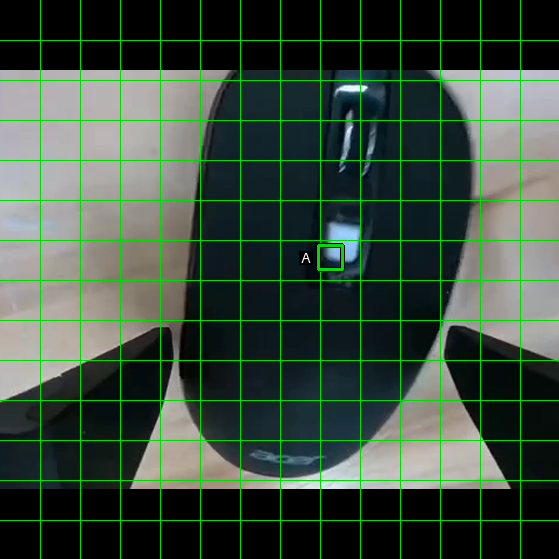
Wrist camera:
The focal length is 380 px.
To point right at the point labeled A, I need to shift 0 in to the right and 1 in up.
